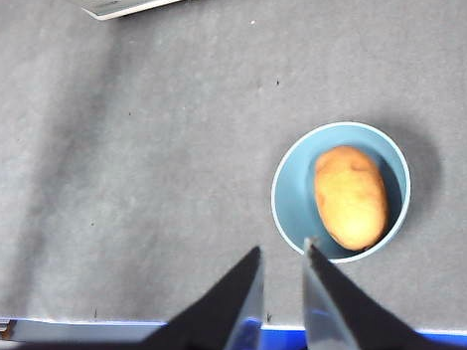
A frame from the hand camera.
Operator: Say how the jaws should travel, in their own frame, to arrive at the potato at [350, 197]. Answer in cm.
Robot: right 5.0 centimeters / down 7.7 centimeters / forward 20.8 centimeters
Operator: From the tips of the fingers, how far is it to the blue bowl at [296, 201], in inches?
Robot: around 10.9 inches
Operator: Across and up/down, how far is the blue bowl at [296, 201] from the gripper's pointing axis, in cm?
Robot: right 0.9 centimeters / down 10.4 centimeters
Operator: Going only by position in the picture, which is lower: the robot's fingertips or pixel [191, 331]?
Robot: pixel [191, 331]
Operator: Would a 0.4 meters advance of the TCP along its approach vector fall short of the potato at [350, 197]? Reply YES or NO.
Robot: NO
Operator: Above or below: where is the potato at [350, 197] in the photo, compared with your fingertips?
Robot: above
